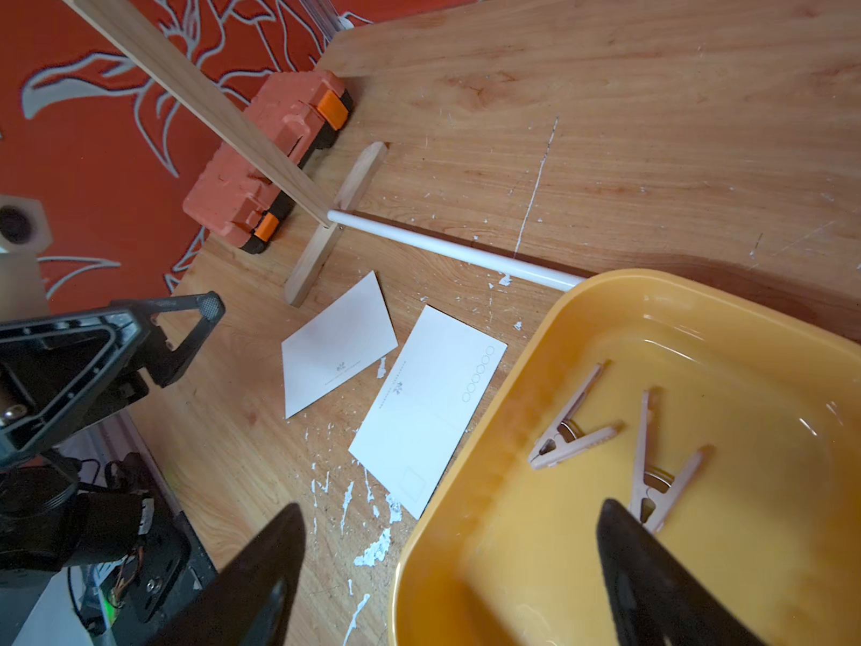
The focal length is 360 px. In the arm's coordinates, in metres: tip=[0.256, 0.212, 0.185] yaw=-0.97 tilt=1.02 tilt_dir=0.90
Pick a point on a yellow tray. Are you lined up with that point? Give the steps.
Yellow tray: at (810, 526)
Spot straight below the gripper: (571, 521)
Gap right in the image ≈ 0.117 m
Gap up in the image ≈ -0.001 m
Image right, in the arm's axes = (cos(yaw), sin(yaw)) = (cos(-0.97), sin(-0.97)) = (0.565, -0.825)
Image up, in the arm's axes = (-sin(yaw), cos(yaw)) = (0.825, 0.565)
Move = gap right × image right + gap up × image up = 0.117 × (0.565, -0.825) + (-0.001) × (0.825, 0.565) = (0.065, -0.097) m
Target = tip + move = (0.256, 0.212) + (0.065, -0.097) = (0.321, 0.115) m
Distance to move = √(0.065² + (-0.097)²) = 0.117 m
Lined up (within 0.02 m)? 0.117 ≥ 0.02, so no
